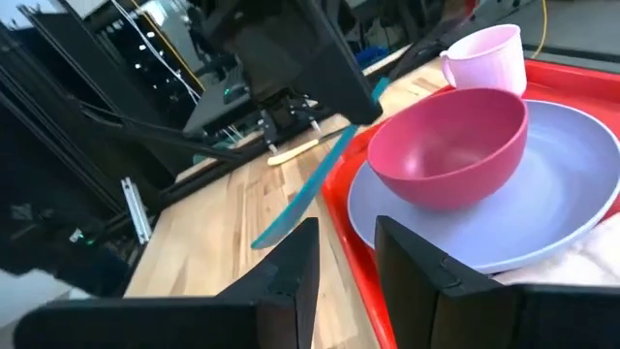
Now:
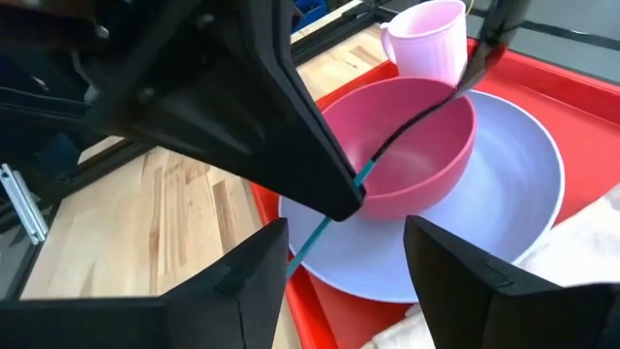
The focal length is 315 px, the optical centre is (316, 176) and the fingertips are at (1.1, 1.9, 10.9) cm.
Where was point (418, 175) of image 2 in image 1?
[464, 165]
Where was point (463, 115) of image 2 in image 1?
[514, 112]
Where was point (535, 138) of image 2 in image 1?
[596, 135]
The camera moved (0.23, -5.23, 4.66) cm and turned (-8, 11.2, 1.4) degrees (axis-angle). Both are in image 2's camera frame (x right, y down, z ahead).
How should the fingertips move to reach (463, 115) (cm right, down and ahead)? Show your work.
Match in image 1: (514, 112)
Lens distortion: small
Without the rotation = (514, 112) rotated by (8, -11.2, -1.4) degrees = (440, 69)
Disparity in y = 69 - 115 = -46 px
Pixels from centre = 69 - 176 = -107 px
Depth = (focal length * move down - pixels from centre * move ahead) / disparity = (315 * (-5.23) - (-107) * 4.66) / (-46) = (-1647.45 - (-498.62)) / (-46) = -1148.83 / (-46) = 25.0 cm
Right of the camera = (x - centre x) * depth / focal length = (463 - 316) * 25.0 / 315 = 11.7 cm
Down from the camera = (y - centre y) * depth / focal length = (115 - 176) * 25.0 / 315 = -4.8 cm
Offset = (right, down, depth) - fingertips = (11.7, -4.8, 25.0) - (1.1, 1.9, 10.9) = (10.6, -6.7, 14.1) cm
Between the fingers? no
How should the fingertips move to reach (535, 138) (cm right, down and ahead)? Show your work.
Match in image 1: (596, 135)
Lens distortion: small
Without the rotation = (596, 135) rotated by (8, -11.2, -1.4) degrees = (505, 92)
Disparity in y = 92 - 138 = -46 px
Pixels from centre = 92 - 176 = -84 px
Depth = (focal length * move down - pixels from centre * move ahead) / disparity = (315 * (-5.23) - (-84) * 4.66) / (-46) = (-1647.45 - (-391.44)) / (-46) = -1256.01 / (-46) = 27.3 cm
Right of the camera: about 19.2 cm
Down from the camera: about -3.3 cm
Offset = (right, down, depth) - fingertips = (19.2, -3.3, 27.3) - (1.1, 1.9, 10.9) = (18.1, -5.2, 16.4) cm
Between the fingers? no
